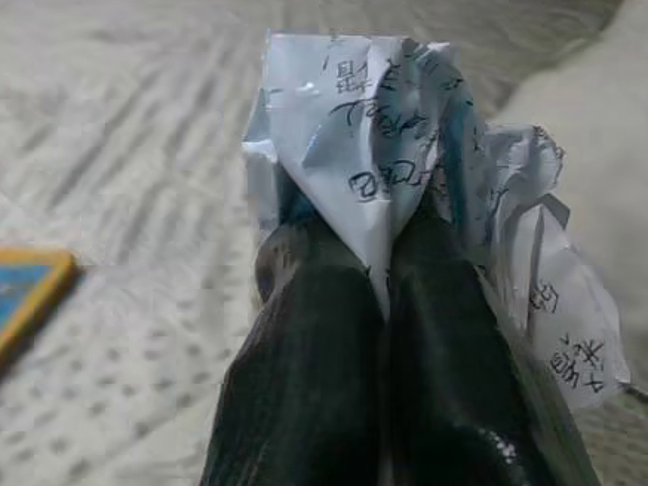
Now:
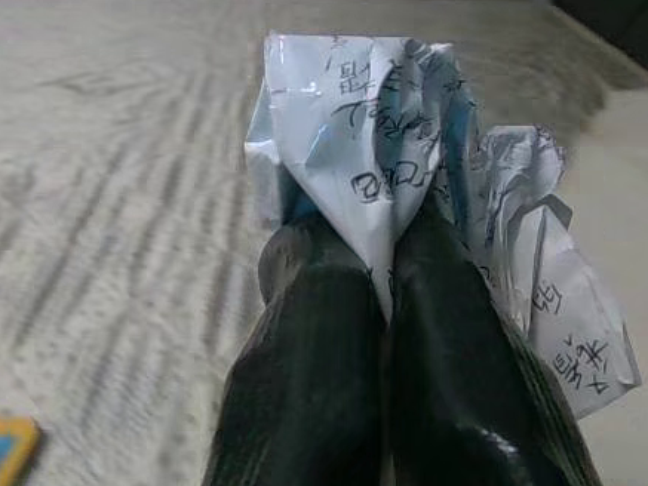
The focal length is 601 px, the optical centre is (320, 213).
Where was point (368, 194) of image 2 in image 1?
moved
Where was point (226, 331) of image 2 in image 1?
hidden
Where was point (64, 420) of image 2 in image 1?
[100, 258]
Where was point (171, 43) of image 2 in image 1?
[198, 5]
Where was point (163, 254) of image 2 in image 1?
[198, 141]
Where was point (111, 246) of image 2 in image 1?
[142, 140]
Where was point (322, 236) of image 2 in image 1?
on the gripper
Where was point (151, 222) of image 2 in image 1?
[185, 121]
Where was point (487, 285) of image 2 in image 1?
on the gripper
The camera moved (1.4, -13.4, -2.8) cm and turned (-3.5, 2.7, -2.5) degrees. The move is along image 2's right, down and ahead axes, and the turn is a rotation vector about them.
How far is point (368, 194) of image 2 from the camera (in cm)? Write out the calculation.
Same point in image 1: it moved, so can't triangulate
Estimated depth ≈ 7.7 cm
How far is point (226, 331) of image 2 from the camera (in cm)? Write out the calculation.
Same point in image 1: hidden, so can't triangulate
Estimated depth ≈ 45.7 cm
